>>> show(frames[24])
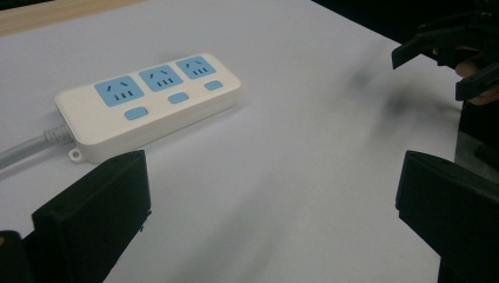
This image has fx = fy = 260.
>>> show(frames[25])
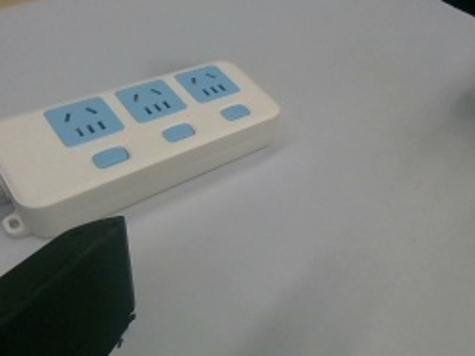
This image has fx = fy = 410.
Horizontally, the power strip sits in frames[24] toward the left.
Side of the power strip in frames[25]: left.
